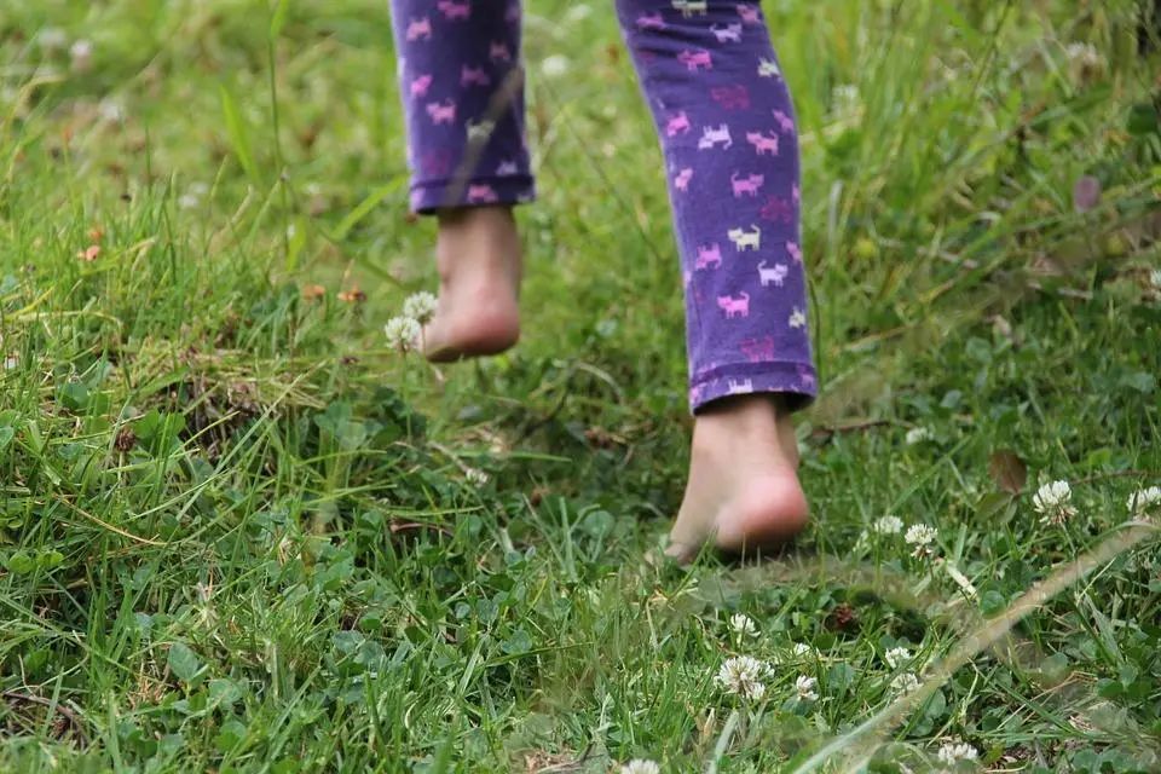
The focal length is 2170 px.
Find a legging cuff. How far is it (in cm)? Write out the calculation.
Position in the image: (756, 382)
Opposite edges: (689, 386), (816, 380)
Size in the image = sqrt((816 - 689)^2 + (386 - 380)^2) = 127 px
Physical size ≈ 6.8 cm
Distance from the camera = focal length * physical size / size in the image = 2170 * 6.8 / 127 = 116.2 cm
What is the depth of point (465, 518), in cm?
118.9
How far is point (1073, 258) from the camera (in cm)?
143.4
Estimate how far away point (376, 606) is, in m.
1.097
